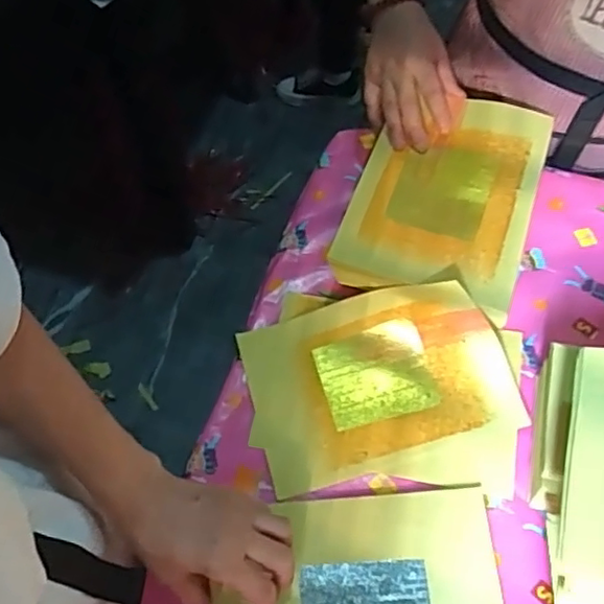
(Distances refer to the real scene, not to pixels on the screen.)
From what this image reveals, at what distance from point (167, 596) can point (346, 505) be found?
0.523ft

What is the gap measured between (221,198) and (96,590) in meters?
1.270

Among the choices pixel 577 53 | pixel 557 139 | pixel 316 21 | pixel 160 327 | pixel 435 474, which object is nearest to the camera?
pixel 435 474

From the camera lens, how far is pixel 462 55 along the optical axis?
0.750m

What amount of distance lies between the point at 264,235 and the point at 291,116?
0.323 meters

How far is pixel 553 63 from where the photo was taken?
2.118ft

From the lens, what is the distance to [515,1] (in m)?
0.629

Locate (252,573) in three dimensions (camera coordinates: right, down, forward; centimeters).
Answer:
(-3.6, 19.5, 46.3)

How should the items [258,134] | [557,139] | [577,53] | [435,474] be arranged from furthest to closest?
[258,134], [557,139], [577,53], [435,474]

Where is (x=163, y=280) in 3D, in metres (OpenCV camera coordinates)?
(-0.330, -0.051, 1.539)

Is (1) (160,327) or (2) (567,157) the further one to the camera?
(1) (160,327)

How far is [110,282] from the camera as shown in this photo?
154.1 centimetres

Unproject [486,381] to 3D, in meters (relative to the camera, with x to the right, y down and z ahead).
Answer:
(0.166, 0.072, 0.580)

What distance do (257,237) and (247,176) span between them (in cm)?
16.0

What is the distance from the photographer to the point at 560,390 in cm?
52.4

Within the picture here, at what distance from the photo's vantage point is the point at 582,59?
621mm

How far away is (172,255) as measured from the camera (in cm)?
156.6

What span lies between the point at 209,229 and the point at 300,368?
1044mm

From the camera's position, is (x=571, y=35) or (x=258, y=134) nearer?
(x=571, y=35)

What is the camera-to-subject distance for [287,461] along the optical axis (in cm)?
56.3

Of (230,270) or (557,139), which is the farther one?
(230,270)

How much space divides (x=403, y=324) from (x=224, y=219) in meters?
1.074

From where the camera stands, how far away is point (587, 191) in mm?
693
